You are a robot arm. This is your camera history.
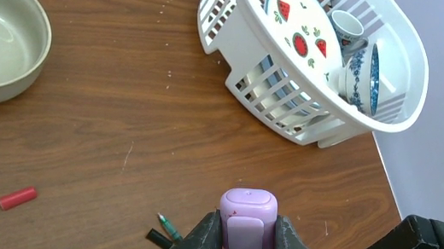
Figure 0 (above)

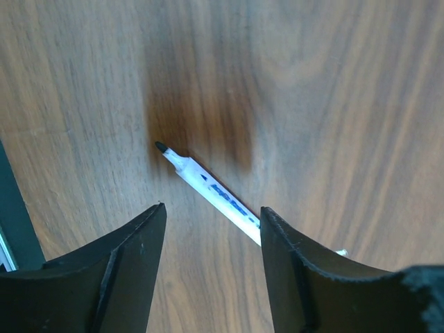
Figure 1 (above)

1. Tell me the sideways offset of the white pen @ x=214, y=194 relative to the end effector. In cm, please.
For the white pen @ x=214, y=194: 0.1 centimetres to the right.
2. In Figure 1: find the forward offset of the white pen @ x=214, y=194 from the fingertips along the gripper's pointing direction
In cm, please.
1.9 centimetres ahead.
